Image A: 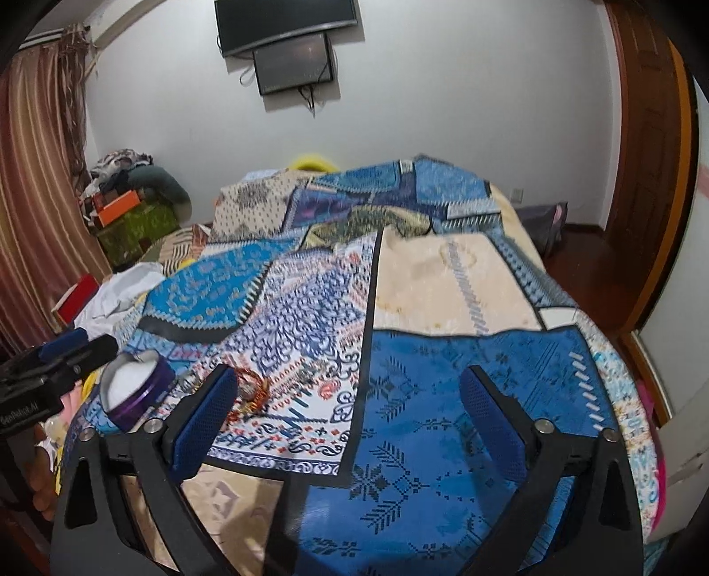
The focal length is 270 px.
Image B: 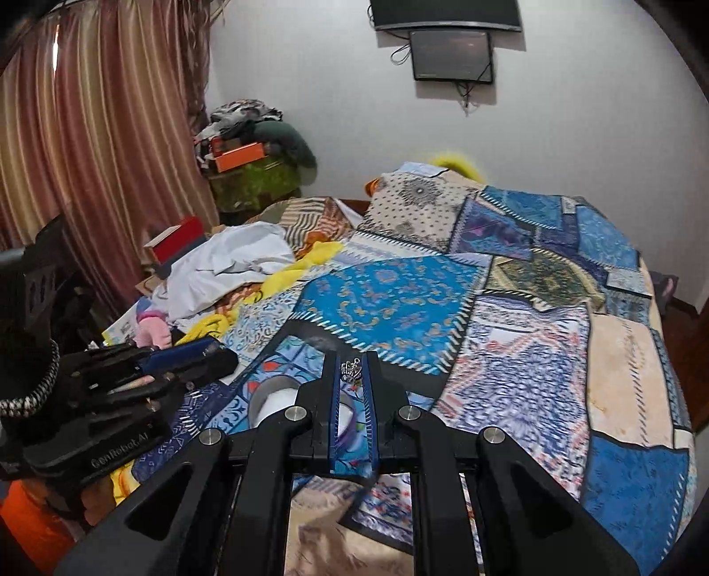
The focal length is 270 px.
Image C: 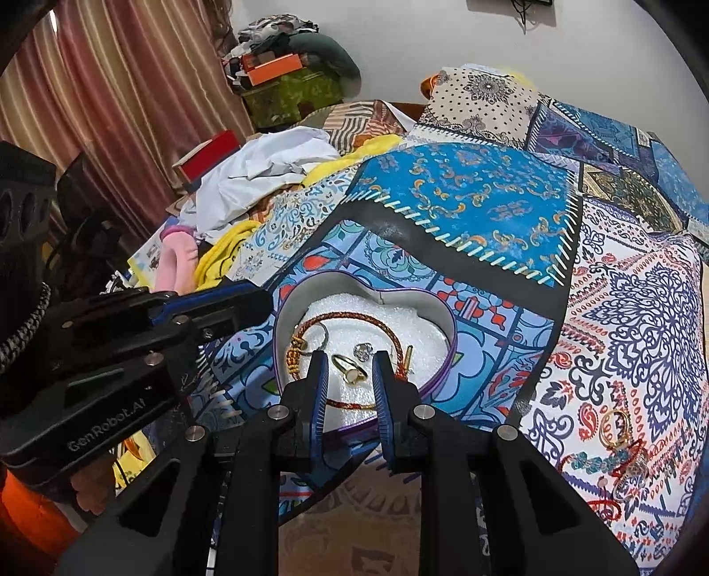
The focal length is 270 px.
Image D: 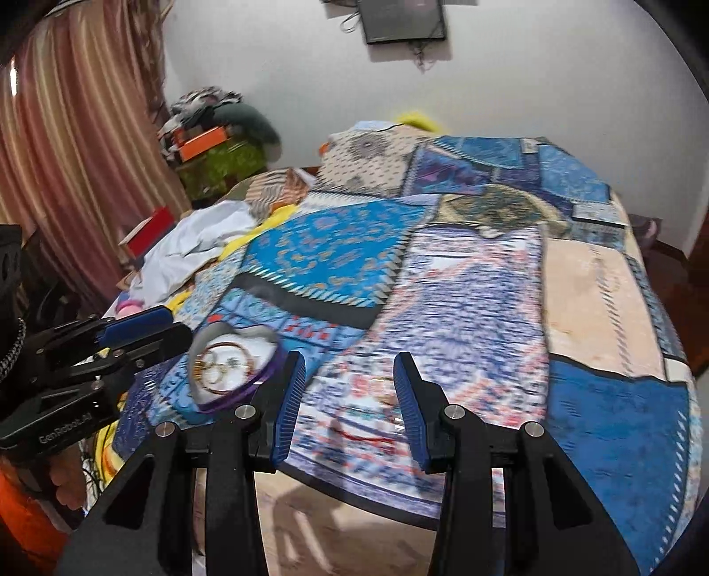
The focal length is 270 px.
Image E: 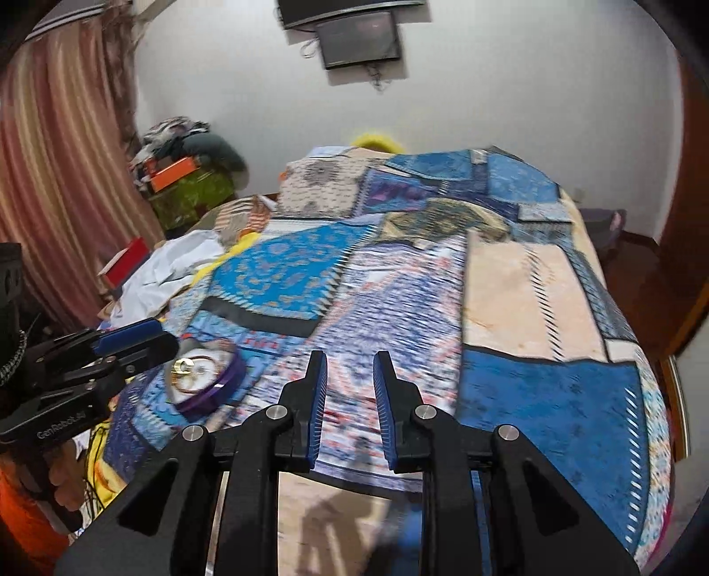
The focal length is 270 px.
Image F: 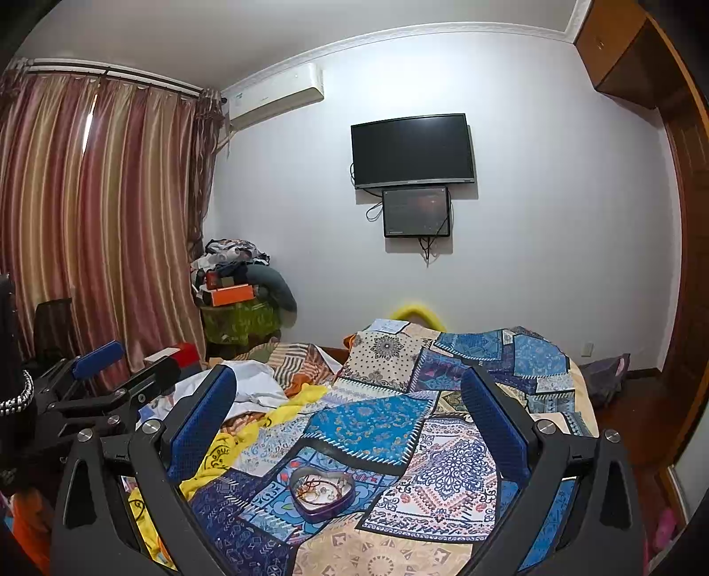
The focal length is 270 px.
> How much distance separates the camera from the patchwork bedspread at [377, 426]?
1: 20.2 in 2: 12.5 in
1
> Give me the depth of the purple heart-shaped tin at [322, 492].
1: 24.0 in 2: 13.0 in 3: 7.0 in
2
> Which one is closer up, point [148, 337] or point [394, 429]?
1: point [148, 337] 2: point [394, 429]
2
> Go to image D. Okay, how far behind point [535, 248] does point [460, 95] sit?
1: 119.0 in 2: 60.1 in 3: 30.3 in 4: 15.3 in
3
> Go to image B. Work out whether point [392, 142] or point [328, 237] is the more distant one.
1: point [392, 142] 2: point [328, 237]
1
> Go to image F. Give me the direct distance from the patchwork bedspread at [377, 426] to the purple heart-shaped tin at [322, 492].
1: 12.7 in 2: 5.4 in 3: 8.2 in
3
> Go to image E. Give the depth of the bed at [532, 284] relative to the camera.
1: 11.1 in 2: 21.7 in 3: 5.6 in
1
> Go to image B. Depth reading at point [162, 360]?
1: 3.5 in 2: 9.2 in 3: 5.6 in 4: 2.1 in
3
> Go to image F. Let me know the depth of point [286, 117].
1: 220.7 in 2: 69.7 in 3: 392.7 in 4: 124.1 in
2
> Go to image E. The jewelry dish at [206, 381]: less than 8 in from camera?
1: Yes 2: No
2
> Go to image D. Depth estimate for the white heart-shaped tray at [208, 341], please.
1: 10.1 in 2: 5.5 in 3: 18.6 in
1
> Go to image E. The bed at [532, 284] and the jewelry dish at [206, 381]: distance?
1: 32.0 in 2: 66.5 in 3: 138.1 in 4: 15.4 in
4
